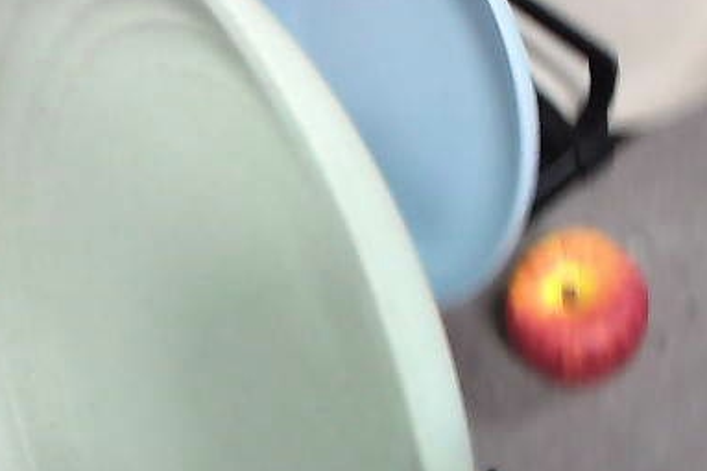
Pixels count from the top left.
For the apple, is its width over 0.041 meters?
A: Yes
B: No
A
